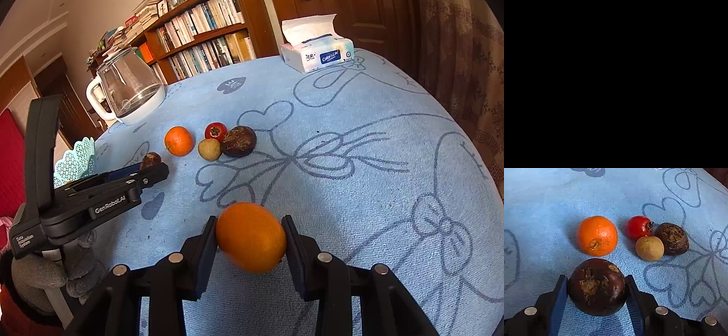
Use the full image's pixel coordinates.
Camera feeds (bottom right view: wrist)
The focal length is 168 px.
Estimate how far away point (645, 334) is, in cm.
6.6
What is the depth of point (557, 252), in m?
0.165
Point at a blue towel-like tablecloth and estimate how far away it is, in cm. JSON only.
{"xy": [542, 201], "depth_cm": 21.6}
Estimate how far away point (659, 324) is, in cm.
7.0
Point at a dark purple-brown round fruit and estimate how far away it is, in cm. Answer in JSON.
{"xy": [597, 287], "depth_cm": 10.5}
